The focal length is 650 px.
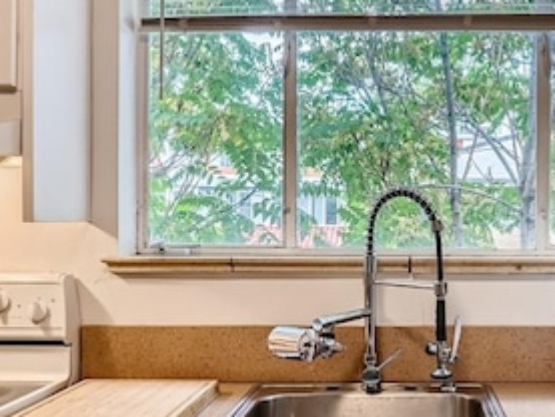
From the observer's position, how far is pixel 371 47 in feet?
6.34

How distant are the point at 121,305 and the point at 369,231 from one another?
0.74 meters

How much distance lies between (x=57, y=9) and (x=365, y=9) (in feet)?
2.64

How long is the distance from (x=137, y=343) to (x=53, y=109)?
2.13 ft

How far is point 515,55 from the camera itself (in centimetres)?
184

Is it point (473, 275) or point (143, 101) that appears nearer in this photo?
point (473, 275)

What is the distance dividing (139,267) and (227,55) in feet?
2.19

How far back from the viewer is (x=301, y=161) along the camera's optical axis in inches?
77.4

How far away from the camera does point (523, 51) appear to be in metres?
1.84

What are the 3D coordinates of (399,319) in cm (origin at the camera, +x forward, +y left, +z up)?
(178, -34, -31)

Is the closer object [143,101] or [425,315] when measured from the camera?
[425,315]

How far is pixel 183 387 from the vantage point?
5.72ft

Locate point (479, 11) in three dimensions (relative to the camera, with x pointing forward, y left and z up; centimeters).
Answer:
(185, -59, 58)

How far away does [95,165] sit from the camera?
1977mm

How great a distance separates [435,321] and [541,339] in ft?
0.99

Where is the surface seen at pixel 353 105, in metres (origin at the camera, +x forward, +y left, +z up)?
(1.94, -0.23, 0.30)

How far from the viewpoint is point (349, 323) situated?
5.87ft

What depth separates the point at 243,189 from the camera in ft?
6.56

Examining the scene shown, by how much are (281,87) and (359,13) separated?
0.32 m

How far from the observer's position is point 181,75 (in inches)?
81.0
